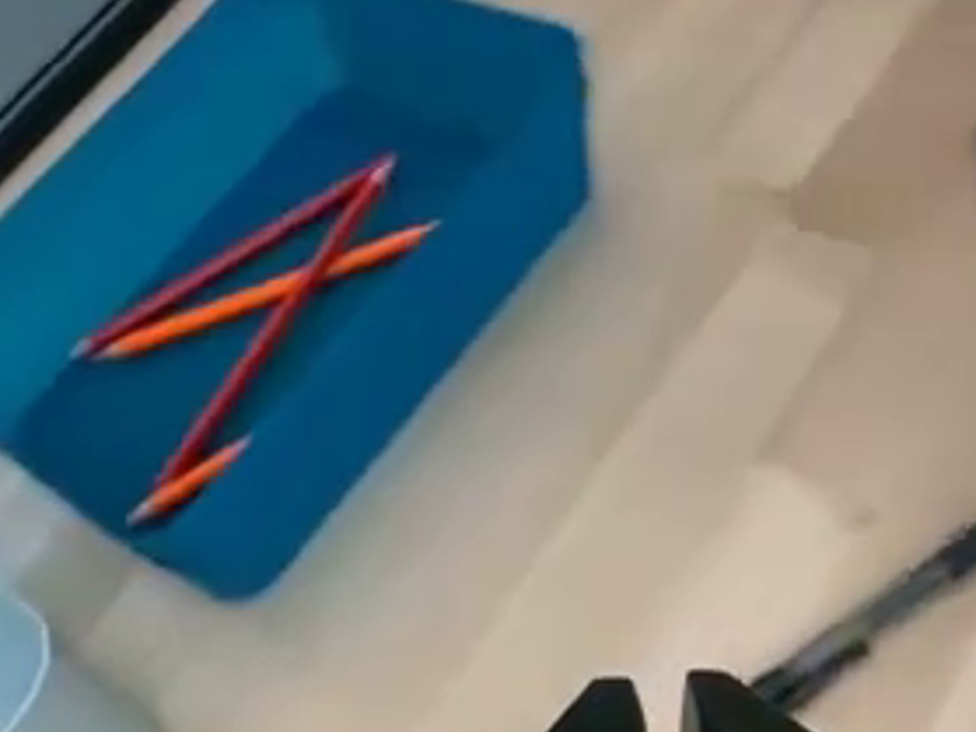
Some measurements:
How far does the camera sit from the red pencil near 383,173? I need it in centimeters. About 49.4 centimeters
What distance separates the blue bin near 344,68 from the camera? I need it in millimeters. About 543 millimeters
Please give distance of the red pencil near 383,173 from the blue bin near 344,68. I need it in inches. About 3.4 inches
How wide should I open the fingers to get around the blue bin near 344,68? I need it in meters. About 0.263 meters
